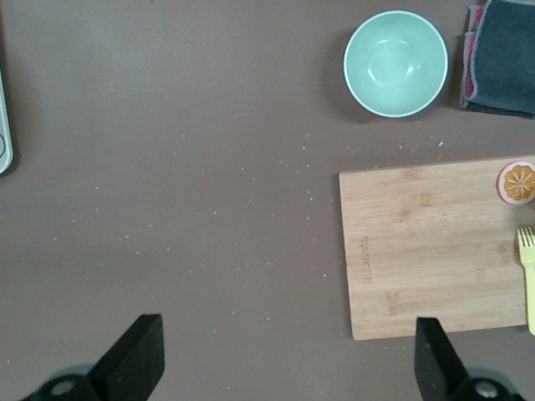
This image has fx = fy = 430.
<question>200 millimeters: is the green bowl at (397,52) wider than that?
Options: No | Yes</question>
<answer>No</answer>
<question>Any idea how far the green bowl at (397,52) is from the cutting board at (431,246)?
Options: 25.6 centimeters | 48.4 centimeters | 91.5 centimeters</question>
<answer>25.6 centimeters</answer>
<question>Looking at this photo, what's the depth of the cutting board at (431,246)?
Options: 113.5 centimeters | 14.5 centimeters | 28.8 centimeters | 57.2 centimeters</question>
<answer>57.2 centimeters</answer>
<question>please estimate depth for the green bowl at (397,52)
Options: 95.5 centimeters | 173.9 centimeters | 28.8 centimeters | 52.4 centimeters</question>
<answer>52.4 centimeters</answer>
